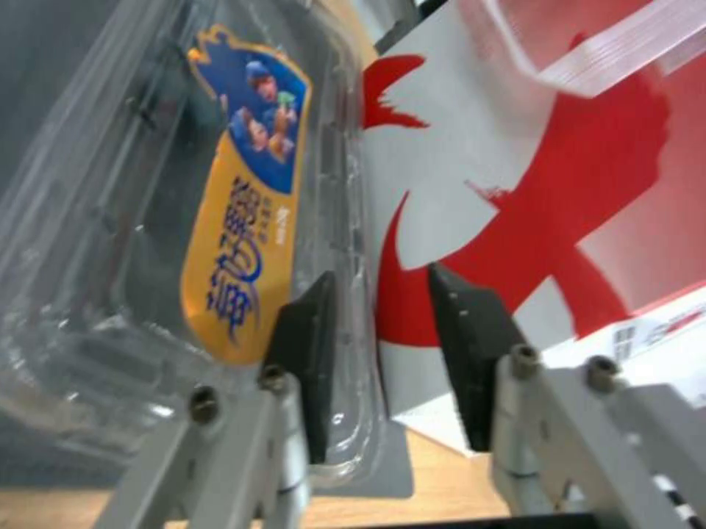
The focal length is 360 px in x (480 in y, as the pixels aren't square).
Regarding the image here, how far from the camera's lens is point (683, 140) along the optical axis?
0.655ft

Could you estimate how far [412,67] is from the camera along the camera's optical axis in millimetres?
345

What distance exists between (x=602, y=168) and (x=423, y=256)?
0.125 metres

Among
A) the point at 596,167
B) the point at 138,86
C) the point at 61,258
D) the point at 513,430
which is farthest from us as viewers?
the point at 596,167

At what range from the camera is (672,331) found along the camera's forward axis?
235mm

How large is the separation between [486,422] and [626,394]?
1.25 inches

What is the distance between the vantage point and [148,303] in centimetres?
12.6

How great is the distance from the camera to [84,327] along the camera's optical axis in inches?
4.28

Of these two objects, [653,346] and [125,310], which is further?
[653,346]

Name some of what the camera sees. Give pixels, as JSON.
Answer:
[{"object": "lid", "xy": [243, 214]}]

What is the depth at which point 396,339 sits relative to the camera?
0.921 ft

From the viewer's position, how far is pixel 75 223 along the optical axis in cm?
11.5

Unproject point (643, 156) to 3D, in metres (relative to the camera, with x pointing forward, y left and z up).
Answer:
(0.209, -0.176, 0.052)

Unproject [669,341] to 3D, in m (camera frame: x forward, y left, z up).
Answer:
(0.248, -0.227, -0.036)

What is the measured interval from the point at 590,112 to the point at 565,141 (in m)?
0.019

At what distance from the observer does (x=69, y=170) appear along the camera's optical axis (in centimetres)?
11.8

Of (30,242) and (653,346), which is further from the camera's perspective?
(653,346)

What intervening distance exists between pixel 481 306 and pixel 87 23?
17.0 cm
